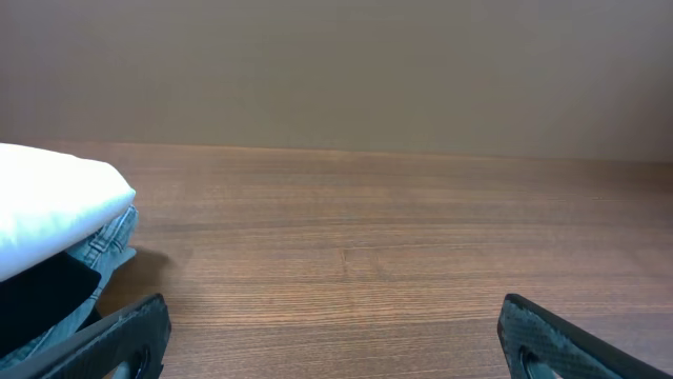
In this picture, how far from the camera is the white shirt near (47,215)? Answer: 203 mm
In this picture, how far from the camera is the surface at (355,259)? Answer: 373 mm
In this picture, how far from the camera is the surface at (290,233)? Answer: 403 mm
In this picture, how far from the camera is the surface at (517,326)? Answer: 86 mm
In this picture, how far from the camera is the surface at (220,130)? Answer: 580 mm
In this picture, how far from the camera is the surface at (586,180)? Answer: 618 mm
